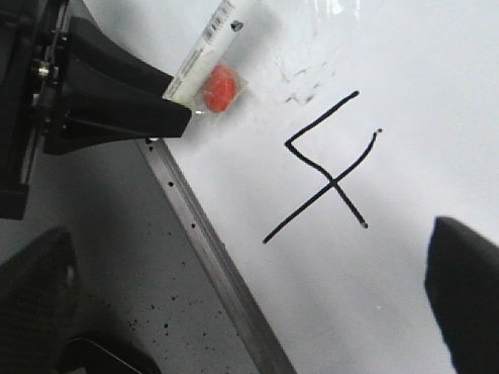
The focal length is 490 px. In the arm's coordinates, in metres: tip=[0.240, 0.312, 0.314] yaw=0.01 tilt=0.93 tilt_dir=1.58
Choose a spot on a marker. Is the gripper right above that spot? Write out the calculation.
Marker: at (231, 15)
Spot straight below the gripper: (257, 363)
Error right in the picture ~ -0.009 m
Error up in the picture ~ 0.138 m
Picture right, in the arm's axes = (cos(yaw), sin(yaw)) = (cos(0.01), sin(0.01)) = (1.000, 0.010)
Picture up, in the arm's axes = (-sin(yaw), cos(yaw)) = (-0.010, 1.000)
Move = error right * picture right + error up * picture up = -0.009 * (1.000, 0.010) + 0.138 * (-0.010, 1.000) = (-0.010, 0.138) m
Goal = tip + move = (0.240, 0.312) + (-0.010, 0.138) = (0.230, 0.450) m
Length of the move = sqrt((-0.010)**2 + 0.138**2) = 0.138 m
Lined up (within 0.02 m)? 0.138 >= 0.02, so no
